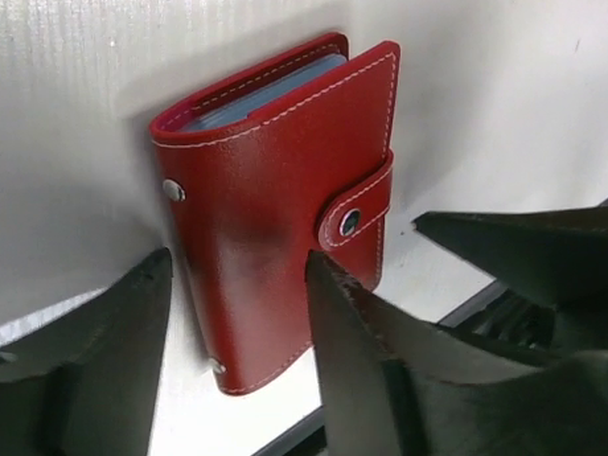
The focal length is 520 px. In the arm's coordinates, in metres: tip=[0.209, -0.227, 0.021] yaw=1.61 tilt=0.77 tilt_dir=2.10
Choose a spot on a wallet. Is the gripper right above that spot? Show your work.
Wallet: pixel (275, 156)
Spot straight below the gripper: (236, 260)
Gap right in the image ≈ 0.008 m
Gap up in the image ≈ 0.033 m
Image right, in the arm's axes = (cos(yaw), sin(yaw)) = (cos(1.61), sin(1.61)) = (-0.039, 0.999)
Image up, in the arm's axes = (-sin(yaw), cos(yaw)) = (-0.999, -0.039)
Move = gap right * image right + gap up * image up = 0.008 * (-0.039, 0.999) + 0.033 * (-0.999, -0.039) = (-0.033, 0.007) m
Target = tip + move = (0.209, -0.227) + (-0.033, 0.007) = (0.176, -0.220) m
Distance to move = sqrt((-0.033)^2 + 0.007^2) = 0.034 m
Lined up (within 0.02 m)? 0.034 >= 0.02, so no
